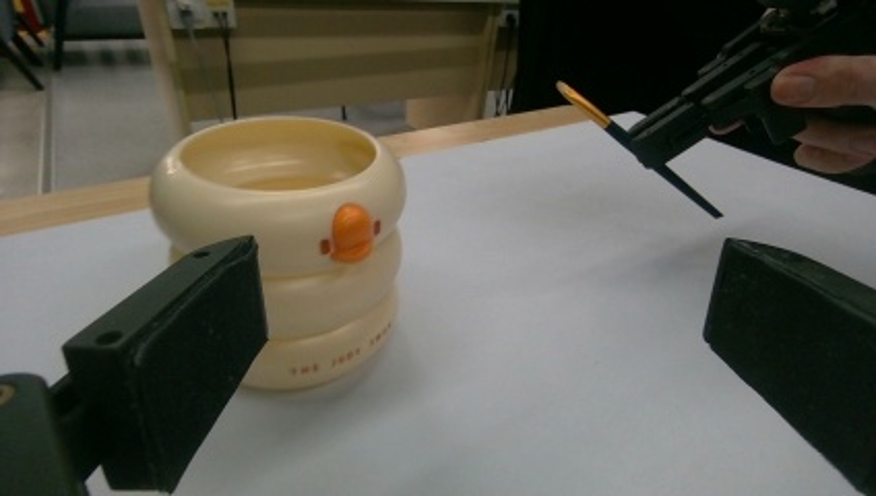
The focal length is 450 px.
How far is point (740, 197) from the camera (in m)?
0.43
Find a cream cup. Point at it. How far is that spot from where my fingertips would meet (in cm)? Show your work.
Where the fingertips would meet: pixel (478, 256), depth ~ 11.2 cm
Cream cup: pixel (279, 238), depth ~ 15.9 cm
Forward = object depth - fingertip depth = 15.9 - 11.2 = 4.7 cm
Right of the fingertips ~ -6.6 cm
Down from the fingertips ~ -0.5 cm
Total distance = sqrt(forward**2 + right**2 + down**2) = sqrt(4.7**2 + (-6.6)**2 + (-0.5)**2) = 8.1 cm
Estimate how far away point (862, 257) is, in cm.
35.9
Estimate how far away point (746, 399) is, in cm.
23.1
